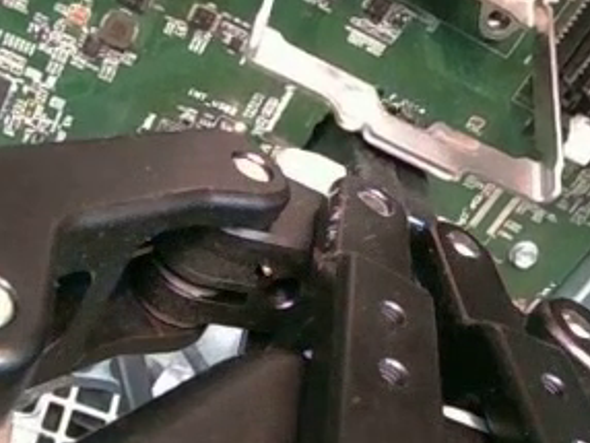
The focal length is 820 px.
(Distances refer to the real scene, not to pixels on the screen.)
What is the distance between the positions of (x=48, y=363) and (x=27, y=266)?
22 mm

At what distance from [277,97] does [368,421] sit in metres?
0.136

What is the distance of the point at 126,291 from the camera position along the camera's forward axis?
4.31 inches

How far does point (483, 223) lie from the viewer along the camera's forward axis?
222mm

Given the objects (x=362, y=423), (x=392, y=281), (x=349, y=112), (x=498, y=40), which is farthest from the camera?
(x=498, y=40)

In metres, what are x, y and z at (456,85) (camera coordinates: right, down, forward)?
(0.040, -0.033, 0.199)

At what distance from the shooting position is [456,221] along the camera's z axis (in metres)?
0.221

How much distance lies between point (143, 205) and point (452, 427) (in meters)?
0.043

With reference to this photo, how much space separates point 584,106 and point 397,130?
2.59 inches

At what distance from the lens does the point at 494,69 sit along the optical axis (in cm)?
19.7

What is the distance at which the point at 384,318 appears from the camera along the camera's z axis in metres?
0.091

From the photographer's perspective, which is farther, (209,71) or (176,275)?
(209,71)

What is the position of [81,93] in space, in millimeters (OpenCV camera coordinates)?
(-52, -31, 200)

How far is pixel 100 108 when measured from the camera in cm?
20.2

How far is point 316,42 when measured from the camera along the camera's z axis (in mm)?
192

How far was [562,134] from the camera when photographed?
191mm

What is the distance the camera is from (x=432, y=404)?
8.1 cm

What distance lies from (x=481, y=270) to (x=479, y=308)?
13mm

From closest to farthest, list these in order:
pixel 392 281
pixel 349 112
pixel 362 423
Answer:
pixel 362 423 → pixel 392 281 → pixel 349 112

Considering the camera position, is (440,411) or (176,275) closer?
(440,411)

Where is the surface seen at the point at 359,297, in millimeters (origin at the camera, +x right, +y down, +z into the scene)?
(7, 8, 92)

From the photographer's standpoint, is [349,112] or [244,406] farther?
[349,112]

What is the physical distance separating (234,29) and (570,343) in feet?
0.367
